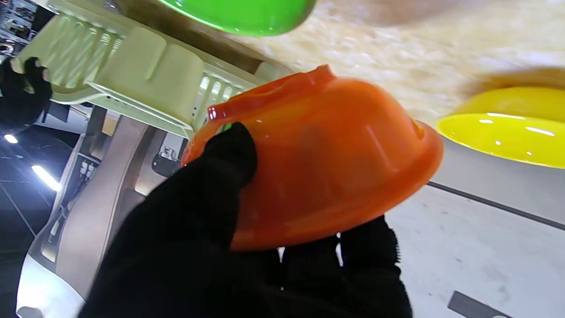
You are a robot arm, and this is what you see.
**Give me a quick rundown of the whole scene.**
A black gripper or gloved hand is holding an orange bowl in the middle of the view. A green bowl and a yellow bowl sit nearby, with a pale green dish rack toward the upper left. The image looks rotated, and the left side shows a darker room with bright lights.

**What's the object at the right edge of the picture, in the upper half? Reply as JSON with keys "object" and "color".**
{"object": "bowl", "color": "yellow"}

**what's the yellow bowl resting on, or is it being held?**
resting on the counter surface

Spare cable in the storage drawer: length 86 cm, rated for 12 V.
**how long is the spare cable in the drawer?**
86 cm

**Please tell me the depth of the spot at (510, 296) as seen from the camera. I need it in cm. Digits only.**
44.2

